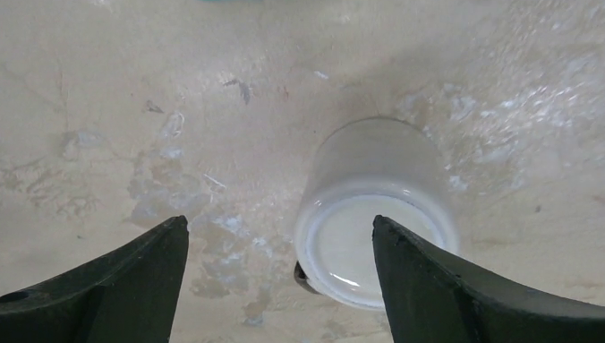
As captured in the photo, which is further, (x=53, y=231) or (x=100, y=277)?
(x=53, y=231)

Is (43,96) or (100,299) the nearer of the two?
(100,299)

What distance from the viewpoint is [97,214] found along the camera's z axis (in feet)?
1.090

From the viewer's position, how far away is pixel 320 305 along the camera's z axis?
32.7 cm

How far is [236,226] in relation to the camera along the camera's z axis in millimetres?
310

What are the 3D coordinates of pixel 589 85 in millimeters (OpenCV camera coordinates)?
(162, -48, 227)

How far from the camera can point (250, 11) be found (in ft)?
0.795

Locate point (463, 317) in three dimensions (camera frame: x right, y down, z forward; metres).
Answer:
(0.031, 0.029, 0.077)

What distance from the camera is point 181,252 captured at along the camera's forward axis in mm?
137

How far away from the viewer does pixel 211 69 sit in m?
0.262

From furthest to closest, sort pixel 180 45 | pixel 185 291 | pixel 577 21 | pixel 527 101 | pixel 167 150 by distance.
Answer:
pixel 185 291
pixel 167 150
pixel 180 45
pixel 527 101
pixel 577 21

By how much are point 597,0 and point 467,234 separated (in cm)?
15.3

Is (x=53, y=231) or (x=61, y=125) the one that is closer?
(x=61, y=125)

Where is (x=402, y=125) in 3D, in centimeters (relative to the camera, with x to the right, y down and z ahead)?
(6.3, -2.9, 25.0)

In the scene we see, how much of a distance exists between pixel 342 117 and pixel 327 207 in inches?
3.49

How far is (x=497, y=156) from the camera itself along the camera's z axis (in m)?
0.252

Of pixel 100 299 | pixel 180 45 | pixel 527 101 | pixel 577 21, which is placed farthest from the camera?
pixel 180 45

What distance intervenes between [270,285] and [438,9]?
0.782ft

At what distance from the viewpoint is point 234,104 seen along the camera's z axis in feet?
0.881

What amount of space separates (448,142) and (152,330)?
21.0 cm

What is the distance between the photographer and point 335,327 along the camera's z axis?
1.093 feet

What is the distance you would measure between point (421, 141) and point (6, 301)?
21.9 cm

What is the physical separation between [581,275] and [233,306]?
26.9 cm
